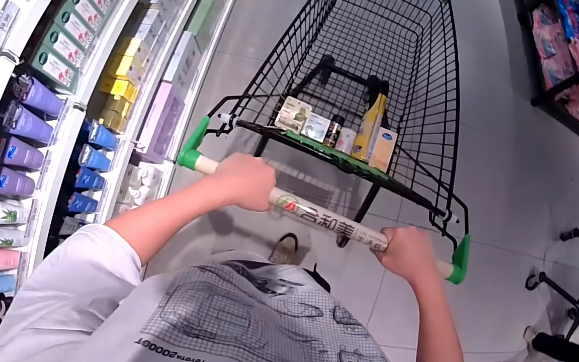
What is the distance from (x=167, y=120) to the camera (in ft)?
3.837

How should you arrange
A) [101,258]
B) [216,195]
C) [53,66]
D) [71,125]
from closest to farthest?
[101,258] < [216,195] < [53,66] < [71,125]

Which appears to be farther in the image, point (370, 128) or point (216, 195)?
point (370, 128)

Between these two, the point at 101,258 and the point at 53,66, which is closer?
the point at 101,258

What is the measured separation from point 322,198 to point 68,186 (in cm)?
105.6

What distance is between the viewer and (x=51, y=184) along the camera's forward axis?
583 mm

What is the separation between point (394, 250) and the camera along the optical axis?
0.444 meters

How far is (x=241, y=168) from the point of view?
16.27 inches

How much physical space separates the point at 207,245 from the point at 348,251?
0.654 metres

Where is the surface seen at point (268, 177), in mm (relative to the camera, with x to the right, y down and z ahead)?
(-30, -5, 437)

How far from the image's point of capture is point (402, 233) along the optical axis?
448 mm

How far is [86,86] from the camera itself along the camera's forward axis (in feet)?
2.056

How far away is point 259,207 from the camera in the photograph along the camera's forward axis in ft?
1.433

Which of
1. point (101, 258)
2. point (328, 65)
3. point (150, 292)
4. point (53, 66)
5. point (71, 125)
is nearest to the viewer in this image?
point (150, 292)

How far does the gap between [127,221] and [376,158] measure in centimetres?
81.5

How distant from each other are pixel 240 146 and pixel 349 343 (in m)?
1.214

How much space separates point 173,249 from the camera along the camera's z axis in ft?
4.481

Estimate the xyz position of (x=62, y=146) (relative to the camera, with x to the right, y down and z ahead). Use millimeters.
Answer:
(-539, -81, 592)

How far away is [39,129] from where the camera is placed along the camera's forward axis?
51.1 cm

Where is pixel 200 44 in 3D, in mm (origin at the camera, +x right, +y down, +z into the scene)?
(-390, -619, 1260)

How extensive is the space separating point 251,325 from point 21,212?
25.84 inches

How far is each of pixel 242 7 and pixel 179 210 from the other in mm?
1591

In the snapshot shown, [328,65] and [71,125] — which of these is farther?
[328,65]
